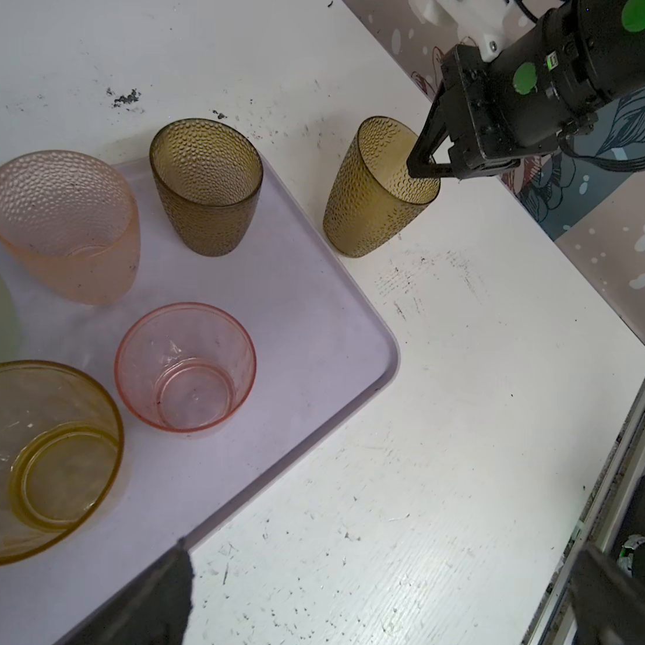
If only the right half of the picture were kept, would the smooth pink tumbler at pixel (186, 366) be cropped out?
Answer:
yes
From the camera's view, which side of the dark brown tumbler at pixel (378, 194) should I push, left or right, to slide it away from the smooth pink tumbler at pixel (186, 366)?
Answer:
left
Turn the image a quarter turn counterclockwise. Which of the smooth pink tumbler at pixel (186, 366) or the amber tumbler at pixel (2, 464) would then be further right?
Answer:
the amber tumbler
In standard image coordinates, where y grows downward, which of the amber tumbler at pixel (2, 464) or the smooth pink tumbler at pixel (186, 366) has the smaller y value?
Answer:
the smooth pink tumbler
